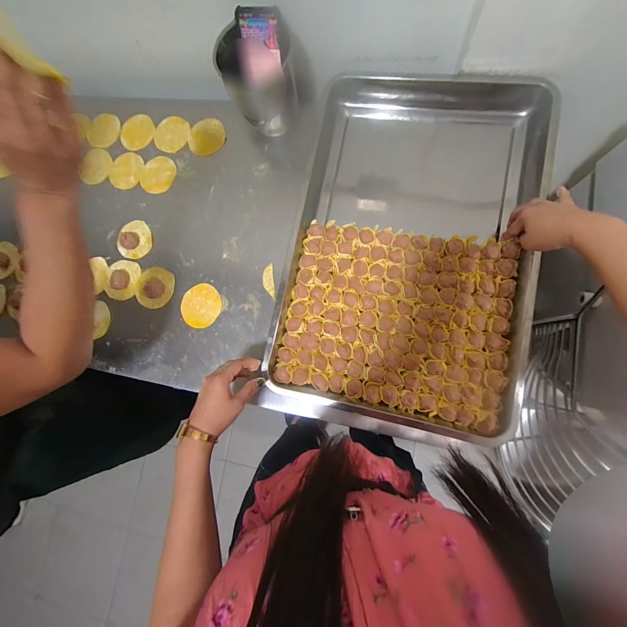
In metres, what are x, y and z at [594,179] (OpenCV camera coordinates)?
(0.506, -0.241, 0.526)

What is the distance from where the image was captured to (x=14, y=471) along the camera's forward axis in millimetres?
478

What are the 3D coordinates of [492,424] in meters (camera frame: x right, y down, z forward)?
(0.261, 0.162, 0.428)

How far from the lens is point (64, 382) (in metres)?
0.407

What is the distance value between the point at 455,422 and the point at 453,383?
0.193 ft

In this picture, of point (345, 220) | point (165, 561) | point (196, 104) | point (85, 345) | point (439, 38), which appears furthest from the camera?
point (345, 220)

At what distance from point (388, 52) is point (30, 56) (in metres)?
0.509

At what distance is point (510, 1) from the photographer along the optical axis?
0.395 meters

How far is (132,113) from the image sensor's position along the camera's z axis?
2.085 ft

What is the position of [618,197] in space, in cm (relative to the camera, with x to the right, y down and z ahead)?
(48.6, -18.5, 46.7)

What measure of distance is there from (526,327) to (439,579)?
372 mm

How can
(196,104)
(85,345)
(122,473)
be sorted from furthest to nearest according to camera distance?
(122,473), (196,104), (85,345)

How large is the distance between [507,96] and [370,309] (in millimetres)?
436

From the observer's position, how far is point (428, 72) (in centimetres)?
52.9

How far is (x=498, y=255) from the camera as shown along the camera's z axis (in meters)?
0.464

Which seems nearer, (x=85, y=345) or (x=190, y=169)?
(x=85, y=345)

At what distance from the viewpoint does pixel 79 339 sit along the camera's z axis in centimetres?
39.0

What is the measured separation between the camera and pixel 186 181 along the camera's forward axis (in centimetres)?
60.7

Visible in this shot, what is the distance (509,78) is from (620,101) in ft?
0.636

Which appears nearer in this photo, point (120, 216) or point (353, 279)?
point (353, 279)

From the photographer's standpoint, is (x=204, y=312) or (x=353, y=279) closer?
(x=353, y=279)

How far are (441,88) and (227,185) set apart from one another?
43.3 cm

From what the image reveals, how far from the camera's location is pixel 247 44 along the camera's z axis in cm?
48.7
